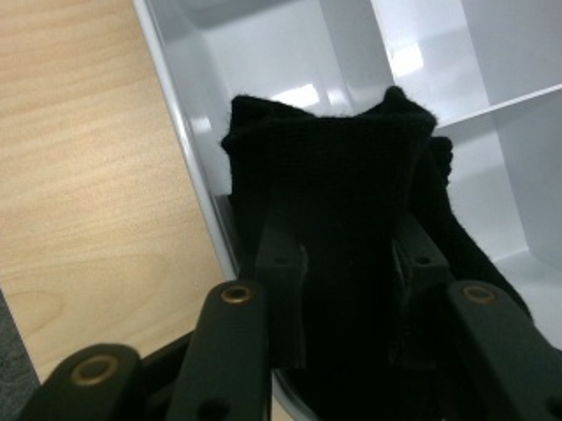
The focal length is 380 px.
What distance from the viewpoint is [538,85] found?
136 mm

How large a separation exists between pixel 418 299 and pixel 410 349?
1.2cm

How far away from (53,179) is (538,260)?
217 millimetres

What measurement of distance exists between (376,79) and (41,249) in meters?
0.155

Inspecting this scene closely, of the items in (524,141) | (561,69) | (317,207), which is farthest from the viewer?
(524,141)

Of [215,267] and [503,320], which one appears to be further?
[215,267]

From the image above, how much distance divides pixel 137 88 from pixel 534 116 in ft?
0.531

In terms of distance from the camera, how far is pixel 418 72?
16.7 cm

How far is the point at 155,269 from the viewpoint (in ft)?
0.563

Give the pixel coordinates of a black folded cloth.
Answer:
(332, 176)

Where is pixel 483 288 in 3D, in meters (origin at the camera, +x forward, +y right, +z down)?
(0.071, 0.039, 0.015)

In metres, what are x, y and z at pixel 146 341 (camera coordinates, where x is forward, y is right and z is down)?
(0.174, -0.060, 0.059)

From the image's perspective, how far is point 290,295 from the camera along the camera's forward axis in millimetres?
76

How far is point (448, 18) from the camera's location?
16.6 centimetres

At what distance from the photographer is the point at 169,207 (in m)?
0.170

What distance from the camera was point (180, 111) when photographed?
90 mm

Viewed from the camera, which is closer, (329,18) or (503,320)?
(503,320)

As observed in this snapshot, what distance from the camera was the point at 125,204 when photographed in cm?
16.9

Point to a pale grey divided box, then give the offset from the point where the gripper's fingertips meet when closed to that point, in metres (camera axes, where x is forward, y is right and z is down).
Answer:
[534,132], offset (0.032, 0.085, -0.039)
